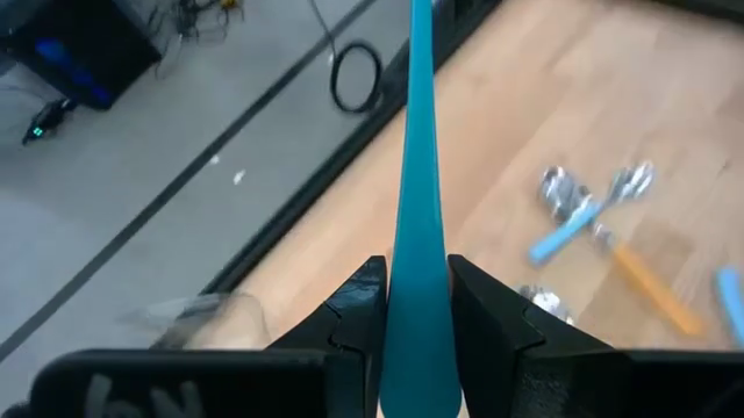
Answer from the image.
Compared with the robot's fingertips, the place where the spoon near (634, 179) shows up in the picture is higher.
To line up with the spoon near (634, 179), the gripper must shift right.
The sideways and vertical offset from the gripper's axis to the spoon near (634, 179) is 26 centimetres right and 5 centimetres down.
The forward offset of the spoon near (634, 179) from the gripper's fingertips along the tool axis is 28 centimetres.
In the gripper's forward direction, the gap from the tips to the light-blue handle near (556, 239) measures 25 centimetres.
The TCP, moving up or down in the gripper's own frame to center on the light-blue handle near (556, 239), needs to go 10 centimetres down.
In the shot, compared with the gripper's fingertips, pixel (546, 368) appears lower.
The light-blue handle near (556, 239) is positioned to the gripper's right.
